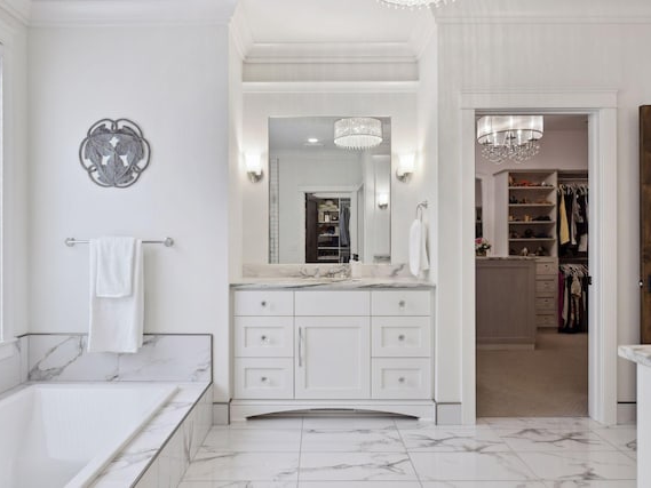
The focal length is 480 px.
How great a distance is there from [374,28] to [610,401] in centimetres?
284

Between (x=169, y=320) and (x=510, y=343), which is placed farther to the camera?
(x=510, y=343)

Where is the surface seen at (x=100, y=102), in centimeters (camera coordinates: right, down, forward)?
(-139, -88, 291)

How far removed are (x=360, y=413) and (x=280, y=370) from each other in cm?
61

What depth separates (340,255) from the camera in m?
3.65

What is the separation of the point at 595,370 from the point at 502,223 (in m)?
3.60

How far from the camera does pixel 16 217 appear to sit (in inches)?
110

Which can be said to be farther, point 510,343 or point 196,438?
point 510,343

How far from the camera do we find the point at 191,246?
293cm

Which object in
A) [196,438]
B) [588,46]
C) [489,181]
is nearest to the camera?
[196,438]

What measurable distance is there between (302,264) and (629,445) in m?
2.31

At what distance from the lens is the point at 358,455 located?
8.36 feet

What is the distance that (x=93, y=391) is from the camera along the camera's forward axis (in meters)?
2.65

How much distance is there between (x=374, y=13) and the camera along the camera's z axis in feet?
9.94

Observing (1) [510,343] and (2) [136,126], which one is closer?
(2) [136,126]

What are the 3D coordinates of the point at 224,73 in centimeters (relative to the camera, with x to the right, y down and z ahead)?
(-63, -106, 294)

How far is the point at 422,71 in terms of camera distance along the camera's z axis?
3.38 m

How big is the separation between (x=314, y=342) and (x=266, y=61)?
2046 millimetres

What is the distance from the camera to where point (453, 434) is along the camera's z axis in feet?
9.32

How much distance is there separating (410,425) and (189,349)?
145 centimetres

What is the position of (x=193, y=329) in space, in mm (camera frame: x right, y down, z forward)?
(-818, 533, 2939)

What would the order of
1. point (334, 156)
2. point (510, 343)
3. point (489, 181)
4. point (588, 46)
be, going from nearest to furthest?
point (588, 46) < point (334, 156) < point (510, 343) < point (489, 181)

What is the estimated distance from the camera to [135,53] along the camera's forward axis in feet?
9.58
